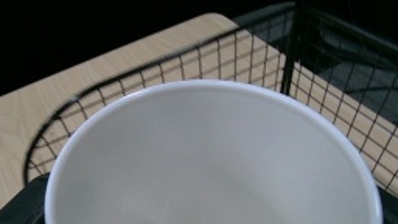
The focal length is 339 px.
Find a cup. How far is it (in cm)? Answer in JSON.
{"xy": [208, 211], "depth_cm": 11.0}
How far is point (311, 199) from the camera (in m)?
0.081
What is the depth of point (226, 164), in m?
0.096
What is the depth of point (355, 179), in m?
0.067
